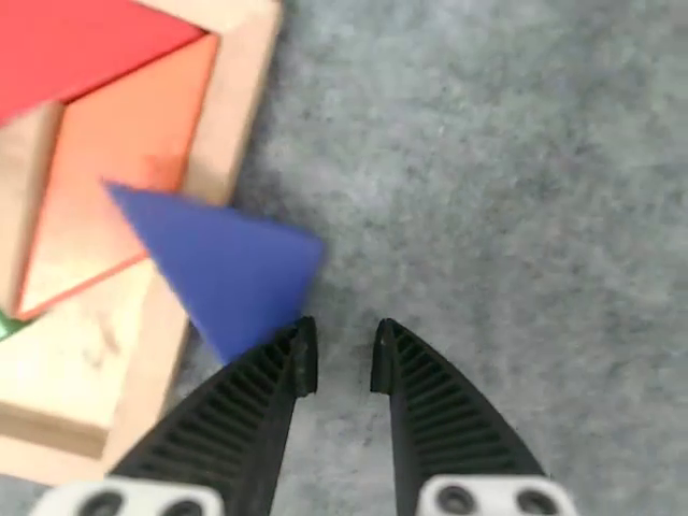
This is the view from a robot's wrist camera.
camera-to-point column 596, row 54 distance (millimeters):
119
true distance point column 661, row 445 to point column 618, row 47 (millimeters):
110
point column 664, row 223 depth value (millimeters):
128
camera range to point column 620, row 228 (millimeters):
127
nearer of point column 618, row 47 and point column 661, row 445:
point column 618, row 47
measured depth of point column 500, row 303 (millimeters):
128
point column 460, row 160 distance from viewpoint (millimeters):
120
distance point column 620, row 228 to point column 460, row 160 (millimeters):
47
